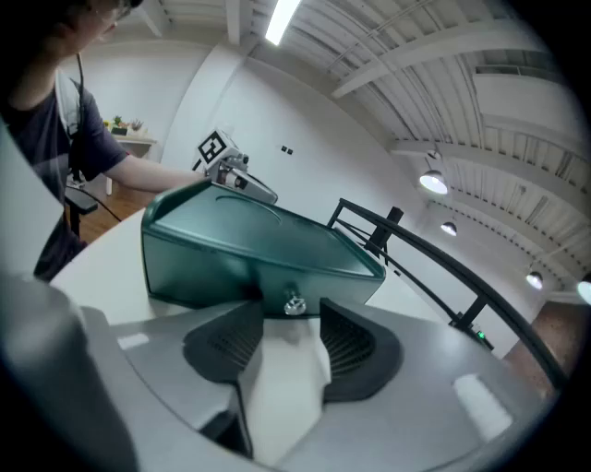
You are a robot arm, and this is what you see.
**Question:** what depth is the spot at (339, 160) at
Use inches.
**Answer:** Depth: 82.7 inches.

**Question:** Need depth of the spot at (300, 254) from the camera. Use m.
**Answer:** It's about 0.121 meters away.

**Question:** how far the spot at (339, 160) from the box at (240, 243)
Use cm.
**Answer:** That's roughly 246.3 centimeters.

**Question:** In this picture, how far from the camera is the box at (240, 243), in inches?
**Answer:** Around 3.8 inches.

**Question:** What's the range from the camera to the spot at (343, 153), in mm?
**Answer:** Depth: 2053 millimeters.

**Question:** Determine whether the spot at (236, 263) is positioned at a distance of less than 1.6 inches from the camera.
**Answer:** no

